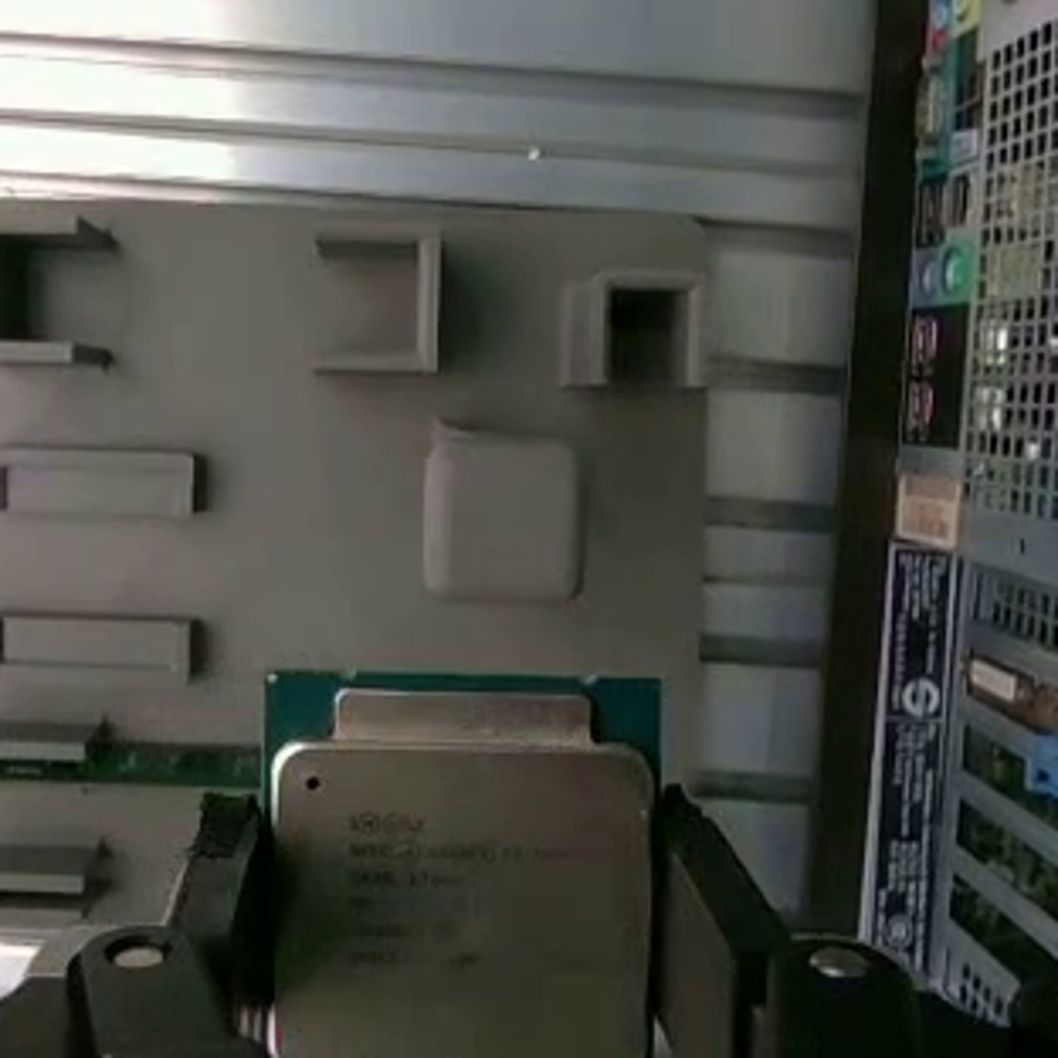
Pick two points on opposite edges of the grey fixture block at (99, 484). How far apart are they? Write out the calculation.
Actual span ~ 5.4 cm
Opposite edges: (0, 481), (194, 487)
Apparent span = sqrt((194 - 0)**2 + (487 - 481)**2) = 194 px
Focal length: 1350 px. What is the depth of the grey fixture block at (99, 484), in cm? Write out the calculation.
Depth = focal length * actual span / apparent span = 1350 * 5.4 / 194 = 37.6 cm
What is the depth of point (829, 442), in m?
0.387
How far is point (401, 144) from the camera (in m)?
0.388
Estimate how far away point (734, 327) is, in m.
0.387
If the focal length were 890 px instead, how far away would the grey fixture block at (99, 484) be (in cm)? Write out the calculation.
Depth = focal length * actual span / apparent span = 890 * 5.4 / 194 = 24.8 cm
